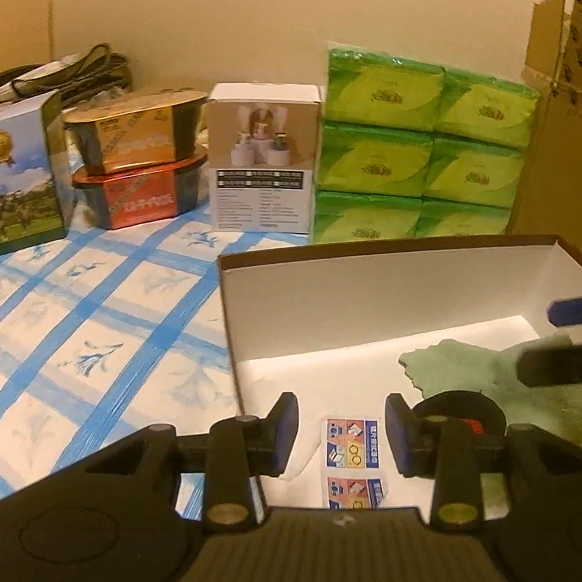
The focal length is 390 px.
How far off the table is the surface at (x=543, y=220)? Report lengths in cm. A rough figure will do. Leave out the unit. 8
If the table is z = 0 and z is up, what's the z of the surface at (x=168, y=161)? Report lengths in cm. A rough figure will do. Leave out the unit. 9
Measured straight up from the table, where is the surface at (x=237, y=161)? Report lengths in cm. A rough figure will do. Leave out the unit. 10
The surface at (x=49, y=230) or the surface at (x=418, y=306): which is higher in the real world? surface at (x=418, y=306)
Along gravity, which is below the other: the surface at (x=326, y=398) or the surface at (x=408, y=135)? surface at (x=326, y=398)
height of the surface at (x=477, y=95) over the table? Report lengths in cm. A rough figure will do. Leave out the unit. 22
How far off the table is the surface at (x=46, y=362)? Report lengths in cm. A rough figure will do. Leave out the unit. 0
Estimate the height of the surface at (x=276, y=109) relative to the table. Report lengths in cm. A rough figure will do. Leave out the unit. 17
